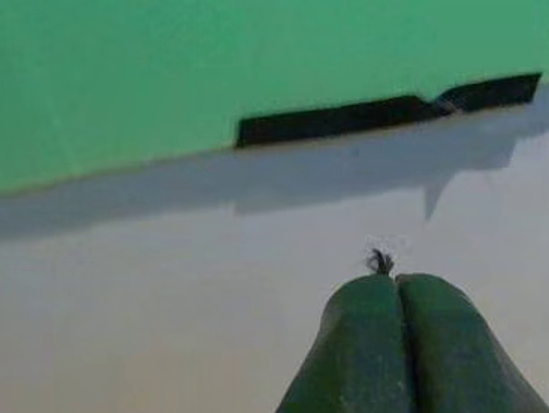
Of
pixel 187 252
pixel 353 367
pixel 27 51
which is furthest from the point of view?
pixel 187 252

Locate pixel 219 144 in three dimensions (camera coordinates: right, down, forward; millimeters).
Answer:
(-28, -32, 327)

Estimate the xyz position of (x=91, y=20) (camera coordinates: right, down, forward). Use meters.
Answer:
(-0.081, -0.084, 0.290)

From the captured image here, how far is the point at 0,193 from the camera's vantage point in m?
0.33

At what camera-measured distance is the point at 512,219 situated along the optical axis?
15.23 inches

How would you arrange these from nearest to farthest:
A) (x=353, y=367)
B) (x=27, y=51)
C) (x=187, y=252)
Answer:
(x=353, y=367) → (x=27, y=51) → (x=187, y=252)

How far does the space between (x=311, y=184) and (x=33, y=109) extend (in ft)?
0.49

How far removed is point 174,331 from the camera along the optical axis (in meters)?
0.41

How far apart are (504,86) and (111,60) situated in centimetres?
20.3

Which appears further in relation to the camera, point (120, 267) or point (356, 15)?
point (120, 267)

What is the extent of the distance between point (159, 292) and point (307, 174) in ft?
0.40

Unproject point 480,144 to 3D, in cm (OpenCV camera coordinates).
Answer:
(12.4, -3.7, 35.6)

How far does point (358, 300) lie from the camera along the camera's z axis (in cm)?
8.0

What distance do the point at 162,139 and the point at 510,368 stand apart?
273 millimetres

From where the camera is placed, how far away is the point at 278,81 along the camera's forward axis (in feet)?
1.02

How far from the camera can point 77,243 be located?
1.206ft

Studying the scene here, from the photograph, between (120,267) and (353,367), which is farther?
(120,267)

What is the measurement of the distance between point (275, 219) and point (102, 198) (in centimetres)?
9.8

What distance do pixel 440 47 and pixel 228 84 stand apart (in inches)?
4.32

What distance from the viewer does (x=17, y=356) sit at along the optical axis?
1.354 ft

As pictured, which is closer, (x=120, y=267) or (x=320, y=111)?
(x=320, y=111)

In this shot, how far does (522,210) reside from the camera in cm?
38.4

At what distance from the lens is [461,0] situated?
0.30 m
